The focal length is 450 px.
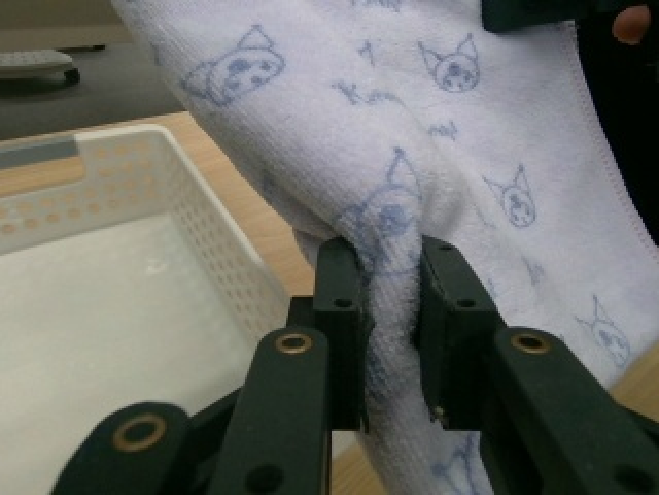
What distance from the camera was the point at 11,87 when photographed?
1.595 m

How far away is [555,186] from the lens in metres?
0.182

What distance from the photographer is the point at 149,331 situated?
31.3 cm

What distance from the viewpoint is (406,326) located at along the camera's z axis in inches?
3.66

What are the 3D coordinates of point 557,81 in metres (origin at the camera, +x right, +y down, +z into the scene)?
(0.099, -0.072, 0.191)

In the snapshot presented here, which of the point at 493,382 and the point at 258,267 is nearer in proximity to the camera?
the point at 493,382

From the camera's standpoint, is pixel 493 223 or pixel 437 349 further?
pixel 493 223

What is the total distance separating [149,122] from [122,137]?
184 millimetres

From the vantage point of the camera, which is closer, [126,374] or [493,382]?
[493,382]

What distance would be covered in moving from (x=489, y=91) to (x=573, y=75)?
0.048 metres

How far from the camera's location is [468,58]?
0.174m

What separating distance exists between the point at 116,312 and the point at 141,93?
159.2cm

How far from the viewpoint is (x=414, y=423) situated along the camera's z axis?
9.1 cm

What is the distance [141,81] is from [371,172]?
1923 mm

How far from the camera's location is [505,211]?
0.168 metres

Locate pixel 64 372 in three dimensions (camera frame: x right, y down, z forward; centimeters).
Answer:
(-16.7, 7.9, 28.5)

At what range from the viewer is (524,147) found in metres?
0.181

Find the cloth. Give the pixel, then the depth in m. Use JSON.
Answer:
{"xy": [394, 271], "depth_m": 0.093}
